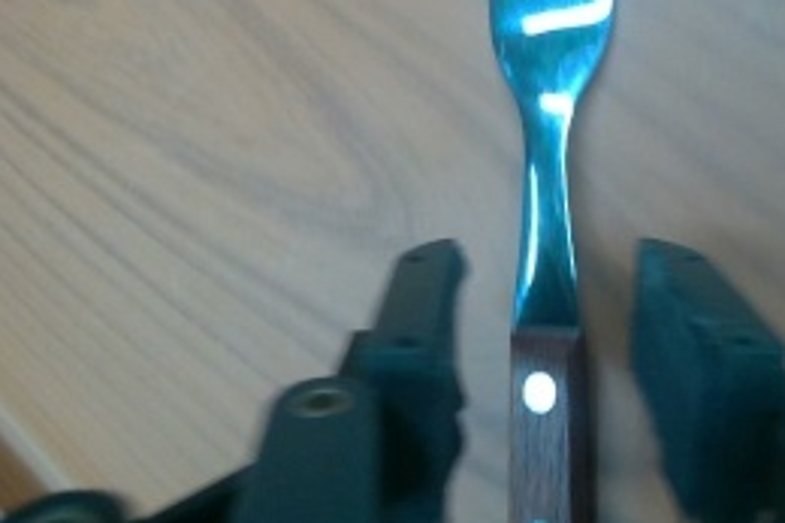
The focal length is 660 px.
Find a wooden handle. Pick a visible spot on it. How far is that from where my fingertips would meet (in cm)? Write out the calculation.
Where the fingertips would meet: at (542, 292), depth ≈ 11.2 cm
Wooden handle: at (551, 503), depth ≈ 9.5 cm
Ahead = object depth - fingertip depth = 9.5 - 11.2 = -1.7 cm
Right of the fingertips ≈ 0.0 cm
Down from the fingertips ≈ 3.0 cm
Total distance = sqrt(ahead^2 + right^2 + down^2) = sqrt((-1.7)^2 + 0.0^2 + 3.0^2) = 3.4 cm
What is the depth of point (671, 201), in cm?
12.0
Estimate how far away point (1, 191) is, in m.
0.173
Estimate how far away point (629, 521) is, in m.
0.124
